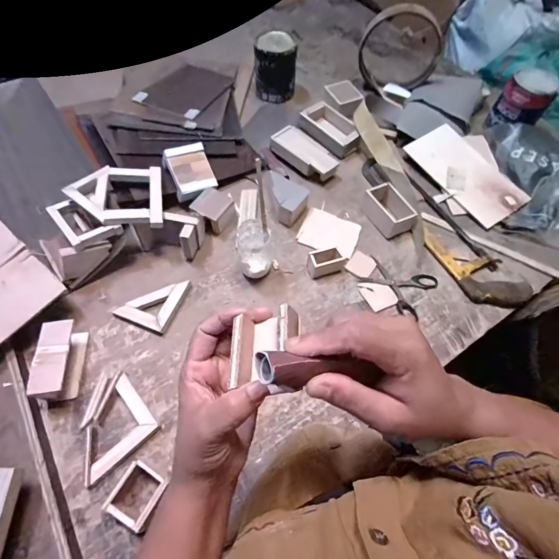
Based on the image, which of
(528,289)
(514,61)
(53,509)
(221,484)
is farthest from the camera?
(514,61)

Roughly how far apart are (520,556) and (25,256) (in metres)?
0.703

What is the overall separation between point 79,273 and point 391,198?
63.4 cm

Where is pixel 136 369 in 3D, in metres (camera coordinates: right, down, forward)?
(-0.235, 0.149, 0.550)

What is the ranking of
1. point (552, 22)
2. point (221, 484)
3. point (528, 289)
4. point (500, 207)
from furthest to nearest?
1. point (552, 22)
2. point (500, 207)
3. point (528, 289)
4. point (221, 484)

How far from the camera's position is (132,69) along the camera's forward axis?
0.895m

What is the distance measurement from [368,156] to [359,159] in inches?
0.88

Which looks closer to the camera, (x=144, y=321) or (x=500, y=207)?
(x=144, y=321)

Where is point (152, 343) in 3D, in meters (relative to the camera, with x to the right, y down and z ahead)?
(-0.218, 0.109, 0.571)

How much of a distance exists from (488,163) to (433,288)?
0.373 metres

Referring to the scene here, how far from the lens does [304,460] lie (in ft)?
1.183

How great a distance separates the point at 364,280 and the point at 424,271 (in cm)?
13.2

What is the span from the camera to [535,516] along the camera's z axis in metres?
0.155

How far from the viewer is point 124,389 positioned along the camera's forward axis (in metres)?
0.516

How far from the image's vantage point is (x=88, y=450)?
18.89 inches

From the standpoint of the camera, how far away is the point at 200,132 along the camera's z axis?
78.0cm

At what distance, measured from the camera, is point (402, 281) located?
2.121 ft

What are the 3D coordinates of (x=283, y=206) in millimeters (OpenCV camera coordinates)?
(8, -148, 672)

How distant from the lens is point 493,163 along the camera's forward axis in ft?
2.606

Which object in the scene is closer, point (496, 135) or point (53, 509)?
point (53, 509)

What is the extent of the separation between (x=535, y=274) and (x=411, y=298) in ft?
0.915

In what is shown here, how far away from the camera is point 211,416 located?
23.2 cm
